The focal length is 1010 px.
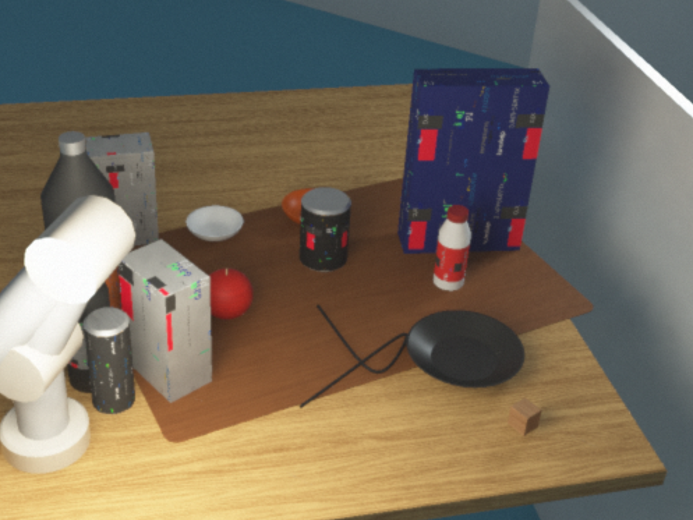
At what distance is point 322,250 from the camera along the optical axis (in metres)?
1.497

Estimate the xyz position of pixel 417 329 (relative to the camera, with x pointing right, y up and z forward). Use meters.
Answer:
(0.098, -0.096, 1.395)

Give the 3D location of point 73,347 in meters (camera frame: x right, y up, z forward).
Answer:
(-0.307, -0.099, 1.140)

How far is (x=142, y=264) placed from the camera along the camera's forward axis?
4.041 feet

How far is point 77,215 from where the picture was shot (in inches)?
39.60

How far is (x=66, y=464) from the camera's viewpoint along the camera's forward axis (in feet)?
3.877

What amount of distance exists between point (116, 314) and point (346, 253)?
1.404 ft

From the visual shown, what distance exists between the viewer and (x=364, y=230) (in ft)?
5.325

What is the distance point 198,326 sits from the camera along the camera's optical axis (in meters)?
1.249

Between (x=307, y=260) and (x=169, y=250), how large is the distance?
306mm

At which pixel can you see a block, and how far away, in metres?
[524,416], 1.256 metres

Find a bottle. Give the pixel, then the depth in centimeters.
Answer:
[452,250], 146.4 centimeters

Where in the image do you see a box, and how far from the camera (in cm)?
(130,179), 148.3 cm

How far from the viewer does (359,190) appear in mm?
1723

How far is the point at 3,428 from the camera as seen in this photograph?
118.4 cm
